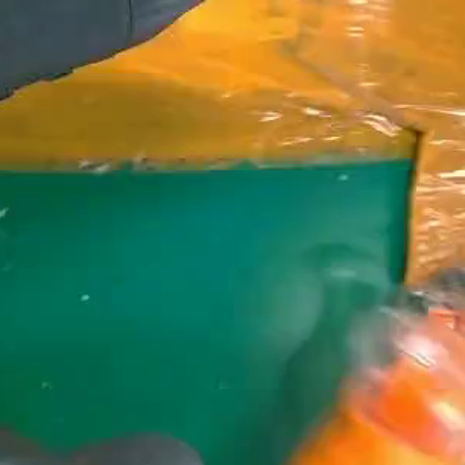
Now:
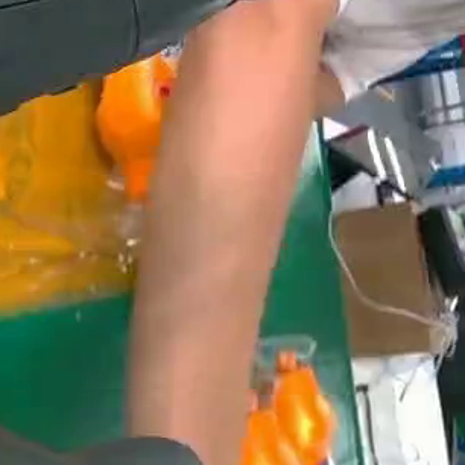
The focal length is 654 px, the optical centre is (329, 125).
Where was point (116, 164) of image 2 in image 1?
[409, 16]
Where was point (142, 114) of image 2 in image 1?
out of view
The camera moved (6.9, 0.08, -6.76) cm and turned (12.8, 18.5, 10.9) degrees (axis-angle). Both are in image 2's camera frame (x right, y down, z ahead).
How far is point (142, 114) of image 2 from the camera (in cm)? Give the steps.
In image 1: out of view, so can't triangulate
Estimated depth ≈ 48.7 cm
